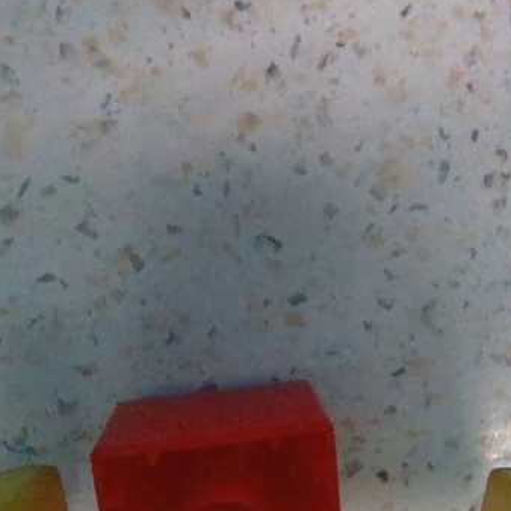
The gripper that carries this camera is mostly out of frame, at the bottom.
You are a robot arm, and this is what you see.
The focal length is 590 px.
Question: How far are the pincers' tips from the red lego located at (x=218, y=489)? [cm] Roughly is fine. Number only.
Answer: 2

